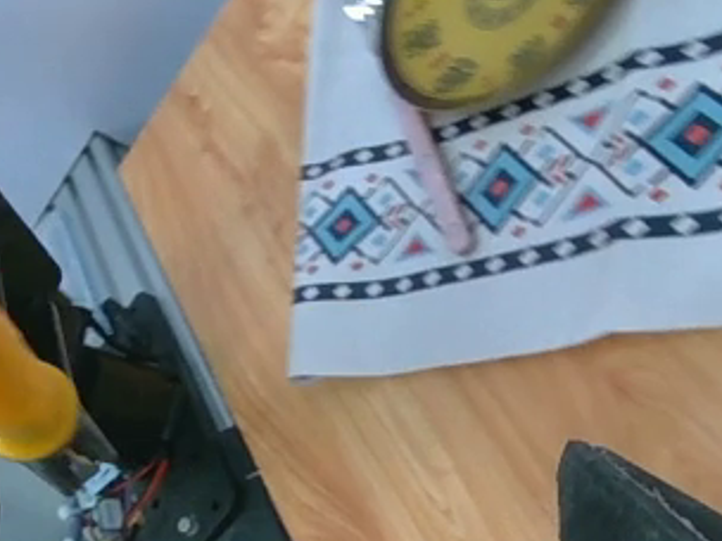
Q1. Estimate the camera's range to the spot at [433, 136]. Measure in cm. Reply in plain English.
A1. The photo places the spot at [433, 136] at a depth of 52.0cm.

Q2. What's farther from the viewpoint: the spot at [706, 475] or the spot at [350, 402]? Reply in plain English.
A2. Out of the spot at [706, 475] and the spot at [350, 402], the one further from the camera is the spot at [350, 402].

Q3. whats closer to the camera the spot at [452, 183] or the spot at [79, 497]
Reply in plain English.
A3. Measured from the camera, the closer of the spot at [452, 183] and the spot at [79, 497] is the spot at [452, 183].

Q4. Tell me if the spot at [428, 525] is farther away than the spot at [281, 397]. Write 1 for yes and 0 for no.
A4. 0

Q5. How far off is the spot at [281, 397] from the spot at [452, 183], in cm? Reply in plain English.
A5. distance from the spot at [452, 183] to the spot at [281, 397] is roughly 14.6cm

